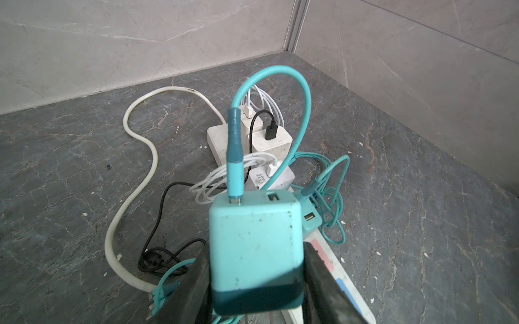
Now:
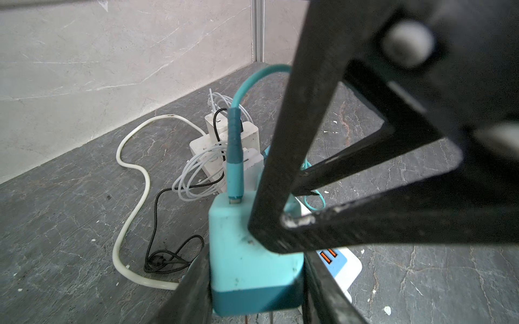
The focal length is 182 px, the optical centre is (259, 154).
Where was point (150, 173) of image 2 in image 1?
[159, 150]
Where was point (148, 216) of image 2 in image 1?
[149, 201]
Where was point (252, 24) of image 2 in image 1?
[294, 9]
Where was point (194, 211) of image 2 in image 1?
[200, 208]
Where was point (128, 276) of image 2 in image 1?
[117, 270]
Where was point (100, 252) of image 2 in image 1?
[91, 231]
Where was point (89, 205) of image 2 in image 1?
[85, 170]
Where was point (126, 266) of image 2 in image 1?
[118, 256]
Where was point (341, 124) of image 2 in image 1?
[367, 148]
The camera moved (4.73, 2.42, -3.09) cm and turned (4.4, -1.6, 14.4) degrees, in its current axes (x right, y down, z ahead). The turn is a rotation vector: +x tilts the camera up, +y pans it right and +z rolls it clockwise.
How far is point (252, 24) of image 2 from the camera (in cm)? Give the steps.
In image 1: (294, 9)
Lens distortion: small, but non-square pixels can throw off triangulation
Estimated depth ≈ 66.4 cm
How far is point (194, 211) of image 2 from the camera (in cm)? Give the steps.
In image 1: (200, 208)
Lens distortion: small
Without the rotation = (200, 208) rotated by (-4.4, 1.6, -14.4) degrees = (221, 236)
Disparity in x = 221 − 194 = 27 px
Pixels from centre = 221 − 259 = -38 px
Depth = (focal length × move right − pixels from centre × move ahead) / disparity = (182 × 4.73 − (-38) × (-3.09)) / 27 = (860.86 − 117.42) / 27 = 743.44 / 27 = 27.5 cm
